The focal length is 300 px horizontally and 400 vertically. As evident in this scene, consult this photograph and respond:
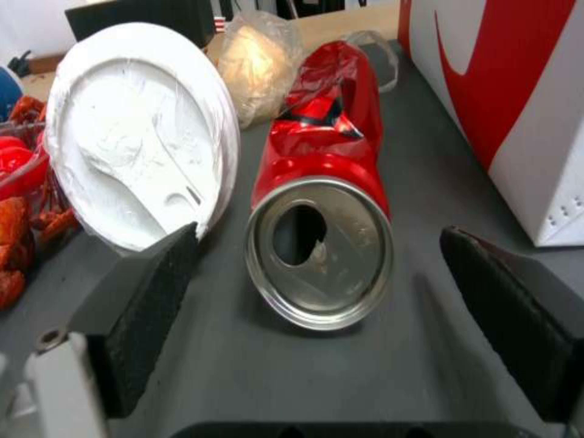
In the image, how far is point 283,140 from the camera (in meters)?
0.105

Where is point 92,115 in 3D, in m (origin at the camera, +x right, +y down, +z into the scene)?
(-0.087, -0.034, 0.127)

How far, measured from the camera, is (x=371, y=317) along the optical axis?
0.406 ft

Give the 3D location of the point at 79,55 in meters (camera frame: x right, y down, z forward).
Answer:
(-0.091, -0.052, 0.125)

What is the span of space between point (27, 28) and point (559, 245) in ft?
2.823

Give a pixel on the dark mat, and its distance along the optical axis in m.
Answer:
[255,377], 0.115 m

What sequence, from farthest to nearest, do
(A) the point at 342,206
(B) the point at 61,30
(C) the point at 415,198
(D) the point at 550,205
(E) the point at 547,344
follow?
1. (B) the point at 61,30
2. (C) the point at 415,198
3. (D) the point at 550,205
4. (A) the point at 342,206
5. (E) the point at 547,344

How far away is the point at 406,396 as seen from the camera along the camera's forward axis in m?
0.102

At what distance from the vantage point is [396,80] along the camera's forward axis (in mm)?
288

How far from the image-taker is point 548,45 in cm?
11.6

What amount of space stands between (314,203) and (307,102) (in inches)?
1.46

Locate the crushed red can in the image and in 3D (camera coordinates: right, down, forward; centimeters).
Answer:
(323, 219), at (1.0, 0.0, 10.3)

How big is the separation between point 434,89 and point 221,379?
9.19 inches

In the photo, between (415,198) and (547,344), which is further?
(415,198)

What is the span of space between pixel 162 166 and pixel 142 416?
0.079 metres

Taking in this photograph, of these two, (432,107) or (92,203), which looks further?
(432,107)

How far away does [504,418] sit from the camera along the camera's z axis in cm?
9.5

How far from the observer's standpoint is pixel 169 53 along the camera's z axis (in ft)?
0.422

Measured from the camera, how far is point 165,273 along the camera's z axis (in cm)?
9.6
